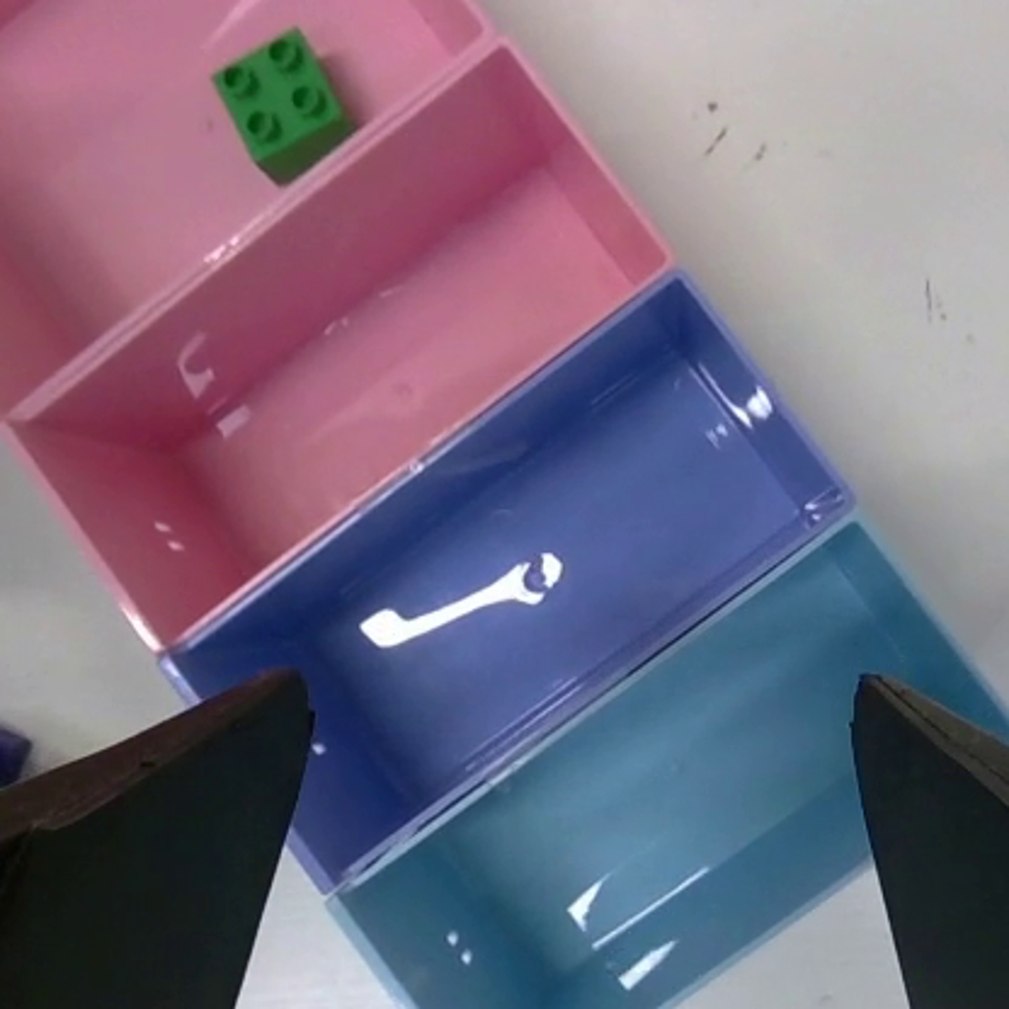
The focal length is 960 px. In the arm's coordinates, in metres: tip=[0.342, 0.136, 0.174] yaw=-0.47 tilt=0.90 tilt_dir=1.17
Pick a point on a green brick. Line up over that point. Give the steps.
Green brick: pixel (277, 90)
Where the gripper would land: (625, 659)
Offset right in the picture: about -0.111 m
Offset up in the picture: about 0.171 m
Picture right, in the arm's axes = (cos(yaw), sin(yaw)) = (cos(-0.47), sin(-0.47)) = (0.892, -0.453)
Picture up, in the arm's axes = (-sin(yaw), cos(yaw)) = (0.453, 0.892)
Move = offset right * picture right + offset up * picture up = -0.111 * (0.892, -0.453) + 0.171 * (0.453, 0.892) = (-0.022, 0.203) m
Target = tip + move = (0.342, 0.136) + (-0.022, 0.203) = (0.320, 0.339) m
Length of the move = sqrt((-0.022)^2 + 0.203^2) = 0.204 m
Already lined up (within 0.02 m)? 0.204 >= 0.02, so no
